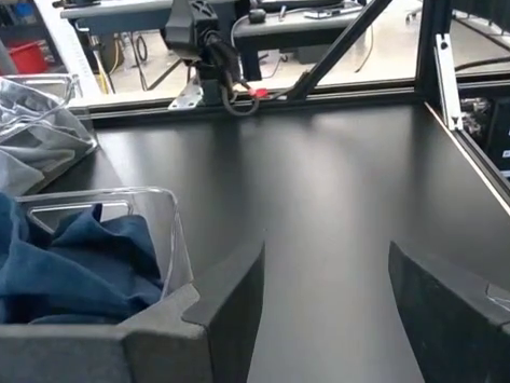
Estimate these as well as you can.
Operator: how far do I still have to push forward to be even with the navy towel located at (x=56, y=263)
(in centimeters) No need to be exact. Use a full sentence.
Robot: The gripper's remaining advance to be level with the navy towel located at (x=56, y=263) is 6 cm.
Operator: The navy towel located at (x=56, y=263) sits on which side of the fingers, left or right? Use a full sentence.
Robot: To line up with the navy towel located at (x=56, y=263), the gripper must shift left.
